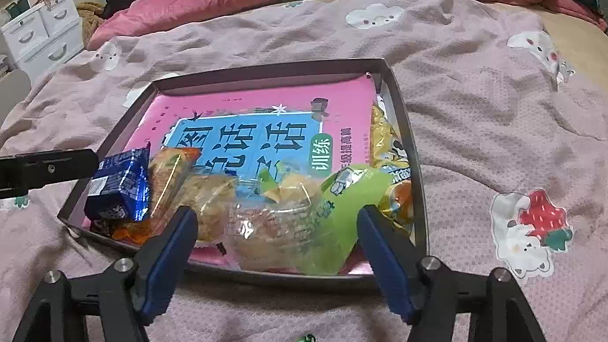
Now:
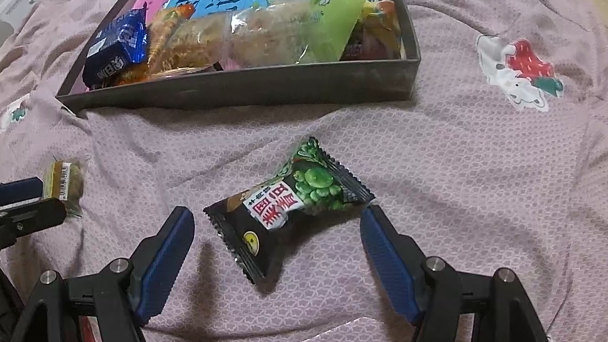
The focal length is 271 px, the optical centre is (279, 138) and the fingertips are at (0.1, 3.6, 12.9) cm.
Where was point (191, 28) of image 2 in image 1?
[195, 196]
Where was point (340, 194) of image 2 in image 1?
out of view
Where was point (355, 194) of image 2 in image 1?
out of view
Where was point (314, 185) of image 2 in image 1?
out of view
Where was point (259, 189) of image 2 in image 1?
out of view
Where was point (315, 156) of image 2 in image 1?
out of view
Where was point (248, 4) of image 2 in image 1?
[257, 155]
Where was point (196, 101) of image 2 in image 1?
[198, 274]
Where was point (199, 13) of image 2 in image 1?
[205, 156]
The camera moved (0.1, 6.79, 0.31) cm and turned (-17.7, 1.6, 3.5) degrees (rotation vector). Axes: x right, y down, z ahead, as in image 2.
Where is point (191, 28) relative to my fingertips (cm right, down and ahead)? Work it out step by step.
Match in image 1: (195, 196)
Lens distortion: too large to triangulate
Estimated depth ~ 18.1 cm
Right of the camera ~ -6.5 cm
Down from the camera ~ -8.1 cm
From the fingertips = (right, down, depth) - fingertips = (-6.5, -8.1, 18.1) - (0.1, 3.6, 12.9) = (-6.6, -11.7, 5.2) cm
Between the fingers? no
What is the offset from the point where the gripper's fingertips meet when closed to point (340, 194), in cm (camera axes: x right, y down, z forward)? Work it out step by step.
Match in image 1: out of view, so can't triangulate
Estimated depth ~ 11.5 cm
Right of the camera ~ 2.7 cm
Down from the camera ~ 2.5 cm
From the fingertips = (right, down, depth) - fingertips = (2.7, 2.5, 11.5) - (0.1, 3.6, 12.9) = (2.6, -1.1, -1.4) cm
Between the fingers? maybe
